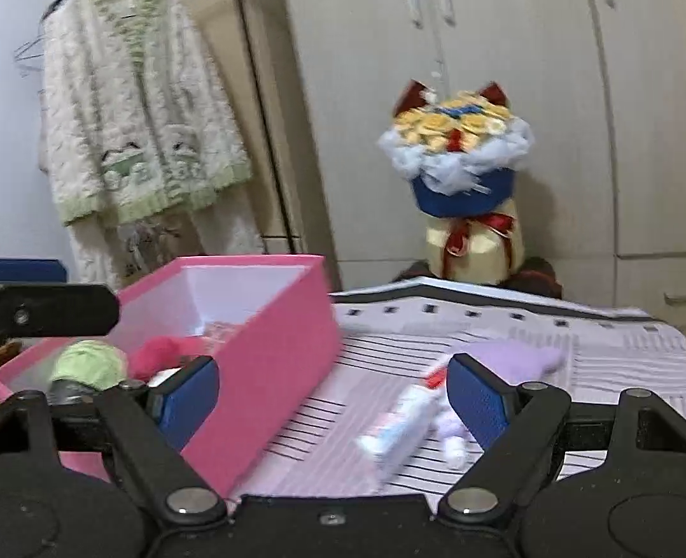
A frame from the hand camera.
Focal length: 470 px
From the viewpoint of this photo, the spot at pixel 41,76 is 134.6 cm away.
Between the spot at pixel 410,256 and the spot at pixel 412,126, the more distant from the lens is the spot at pixel 410,256.
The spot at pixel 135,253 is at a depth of 161.7 cm.
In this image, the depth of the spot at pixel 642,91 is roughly 77.9 cm.
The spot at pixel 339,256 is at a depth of 124.1 cm.
